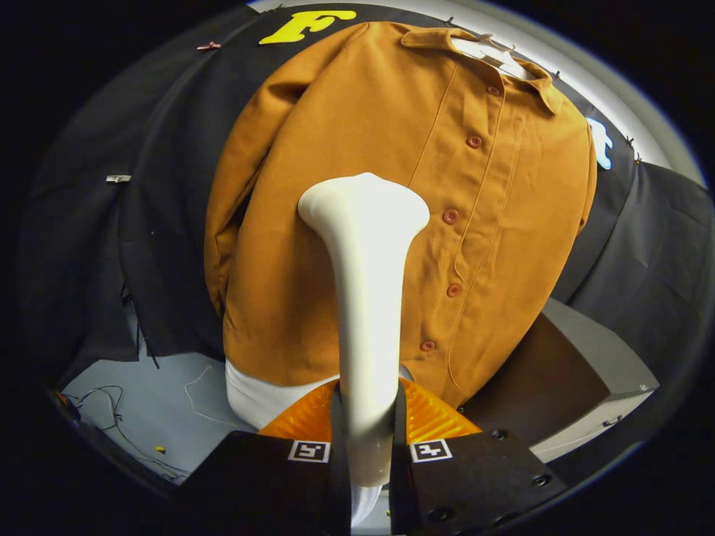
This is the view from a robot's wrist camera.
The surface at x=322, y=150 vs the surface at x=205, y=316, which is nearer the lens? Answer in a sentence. Pretty sure it's the surface at x=322, y=150.
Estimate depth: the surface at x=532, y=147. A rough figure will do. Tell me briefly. Looks like 18 cm.
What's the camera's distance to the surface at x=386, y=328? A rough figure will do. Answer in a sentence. I'd say 12 cm.
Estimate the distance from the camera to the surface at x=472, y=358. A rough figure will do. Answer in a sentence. The camera is 24 cm from the surface at x=472, y=358.
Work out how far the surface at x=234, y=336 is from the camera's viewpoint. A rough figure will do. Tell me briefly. Depth: 24 cm.
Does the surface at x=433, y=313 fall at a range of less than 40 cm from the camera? Yes.
